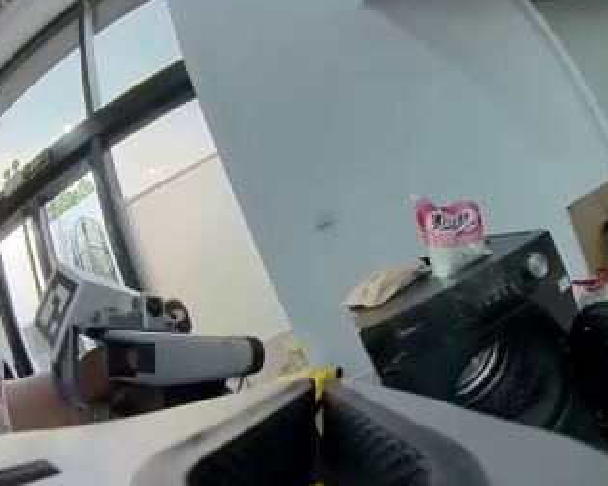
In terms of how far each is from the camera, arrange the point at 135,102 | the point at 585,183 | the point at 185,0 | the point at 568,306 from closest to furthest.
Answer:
the point at 568,306 < the point at 585,183 < the point at 185,0 < the point at 135,102

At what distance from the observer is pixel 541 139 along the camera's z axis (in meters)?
1.359

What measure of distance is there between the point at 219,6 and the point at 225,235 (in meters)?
1.521

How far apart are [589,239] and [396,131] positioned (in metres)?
1.354

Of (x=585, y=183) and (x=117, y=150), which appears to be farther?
(x=117, y=150)

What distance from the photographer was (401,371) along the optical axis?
65.2 cm

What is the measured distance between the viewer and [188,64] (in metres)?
1.554

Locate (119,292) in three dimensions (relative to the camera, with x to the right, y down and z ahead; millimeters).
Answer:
(-147, 40, 212)

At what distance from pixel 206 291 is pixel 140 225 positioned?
67.4 cm

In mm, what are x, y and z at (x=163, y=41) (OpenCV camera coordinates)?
(-1164, -1623, 1959)

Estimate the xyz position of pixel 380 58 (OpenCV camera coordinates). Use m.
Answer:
(0.430, -1.062, 1.456)

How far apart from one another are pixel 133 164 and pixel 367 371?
2073 mm

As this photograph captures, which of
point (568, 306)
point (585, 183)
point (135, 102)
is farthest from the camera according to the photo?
point (135, 102)

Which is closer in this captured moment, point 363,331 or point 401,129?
point 363,331

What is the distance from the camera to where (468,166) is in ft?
4.559

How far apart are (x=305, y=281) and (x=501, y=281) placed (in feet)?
3.078

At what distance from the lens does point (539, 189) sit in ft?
4.424

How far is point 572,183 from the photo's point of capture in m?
1.327

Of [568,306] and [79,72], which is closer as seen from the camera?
[568,306]

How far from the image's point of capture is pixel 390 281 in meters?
0.850

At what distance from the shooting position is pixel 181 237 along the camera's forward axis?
1866 mm

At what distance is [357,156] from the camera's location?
4.713 ft

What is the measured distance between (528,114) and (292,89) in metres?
1.427
